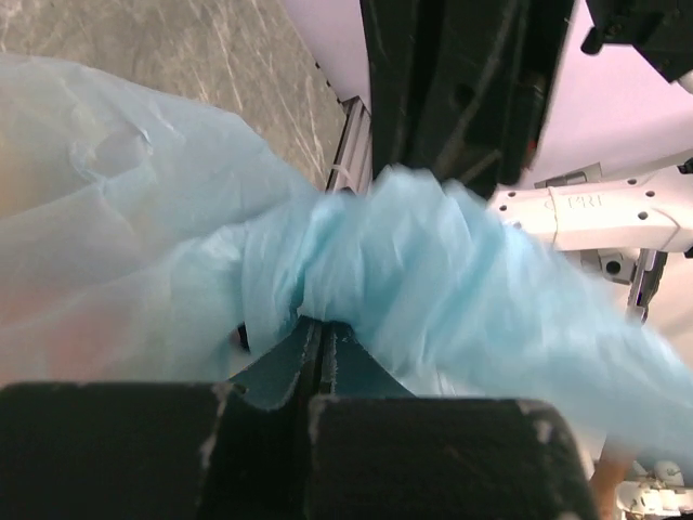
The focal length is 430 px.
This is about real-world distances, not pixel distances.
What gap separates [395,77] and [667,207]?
0.33 metres

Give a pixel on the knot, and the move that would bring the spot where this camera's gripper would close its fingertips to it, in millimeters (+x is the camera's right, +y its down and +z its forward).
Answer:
[368,244], offset (12, -23, -32)

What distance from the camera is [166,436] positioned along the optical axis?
0.103 ft

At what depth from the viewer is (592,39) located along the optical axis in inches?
8.10

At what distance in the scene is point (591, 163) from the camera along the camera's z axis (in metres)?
0.67

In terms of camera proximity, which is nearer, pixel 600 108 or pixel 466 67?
pixel 466 67

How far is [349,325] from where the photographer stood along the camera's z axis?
12.2 cm

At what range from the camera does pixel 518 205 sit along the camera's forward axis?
38.8cm

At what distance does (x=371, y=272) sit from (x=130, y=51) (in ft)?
0.94

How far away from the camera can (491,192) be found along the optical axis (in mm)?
184

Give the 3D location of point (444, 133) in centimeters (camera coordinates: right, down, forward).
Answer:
(3.4, -4.4, 14.6)

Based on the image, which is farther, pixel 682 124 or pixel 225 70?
pixel 682 124

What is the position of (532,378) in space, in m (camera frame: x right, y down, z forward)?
(0.053, 0.033, 0.119)

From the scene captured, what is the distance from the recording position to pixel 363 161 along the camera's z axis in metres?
0.61

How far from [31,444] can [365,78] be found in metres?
0.66

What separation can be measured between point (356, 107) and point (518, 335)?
1.897 ft

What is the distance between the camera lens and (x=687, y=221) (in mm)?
342

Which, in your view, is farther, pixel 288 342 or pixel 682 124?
pixel 682 124
